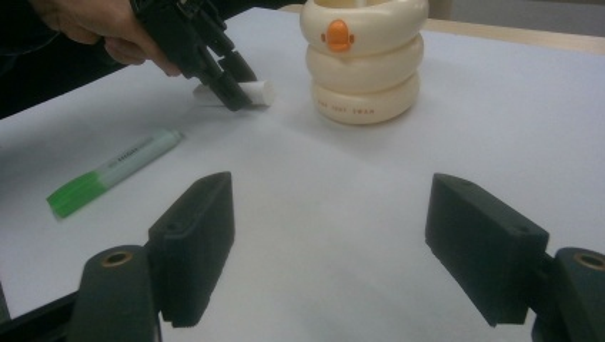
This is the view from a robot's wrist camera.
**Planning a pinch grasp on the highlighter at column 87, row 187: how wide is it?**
2.1 centimeters

